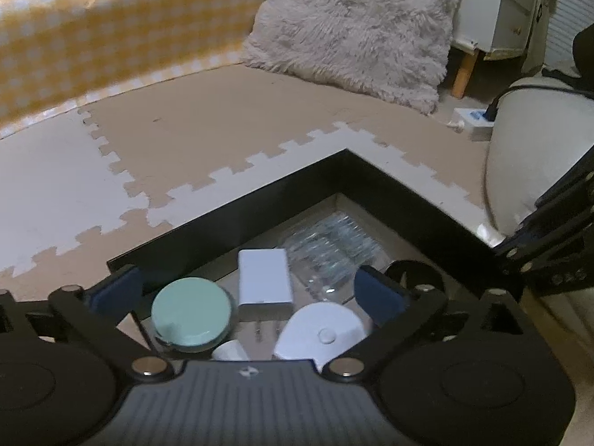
proximity winner the white power strip at (468, 121) vs the white charger at (265, 279): The white charger
the white charger at (265, 279) grip opening: 0.034 m
direct distance the white power strip at (468, 121)–the white charger at (265, 279): 0.429 m
